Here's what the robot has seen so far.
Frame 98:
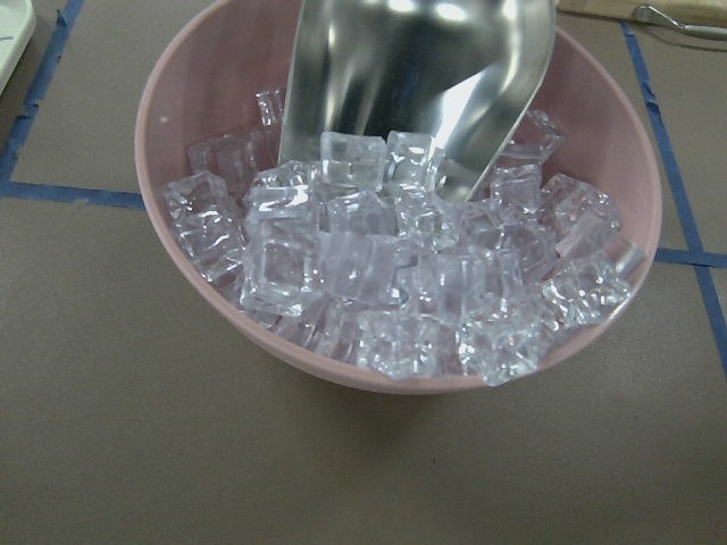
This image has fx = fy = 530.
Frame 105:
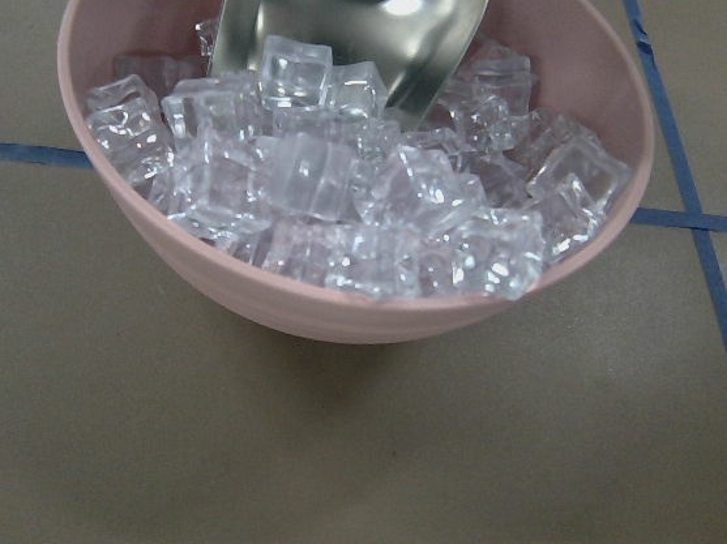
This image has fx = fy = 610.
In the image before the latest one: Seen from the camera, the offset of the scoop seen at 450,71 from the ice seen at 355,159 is 4.1 centimetres right, 4.1 centimetres up and 0.9 centimetres forward.
